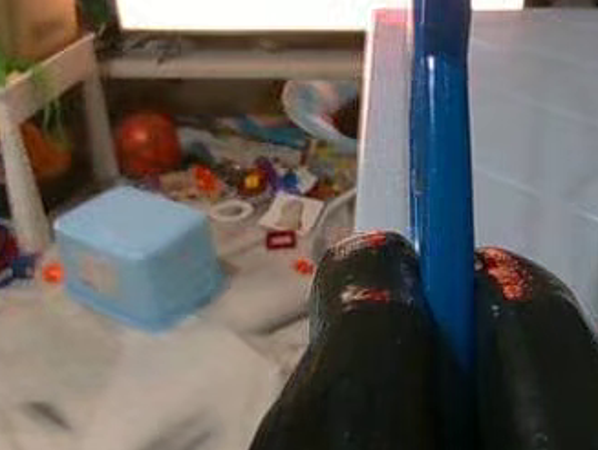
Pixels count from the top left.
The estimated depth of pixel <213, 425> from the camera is 1273 millimeters.
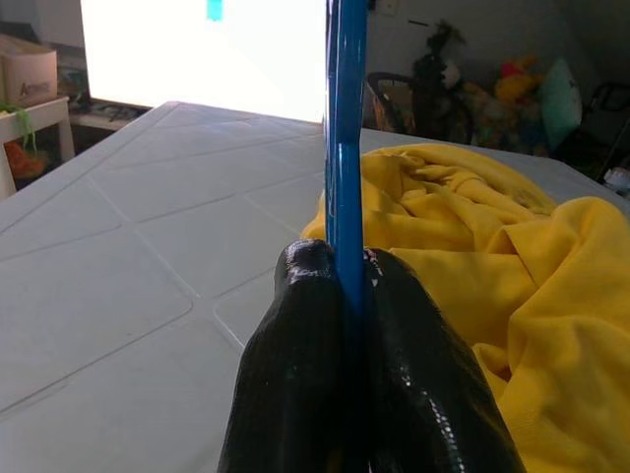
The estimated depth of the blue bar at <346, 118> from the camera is 97 millimeters.
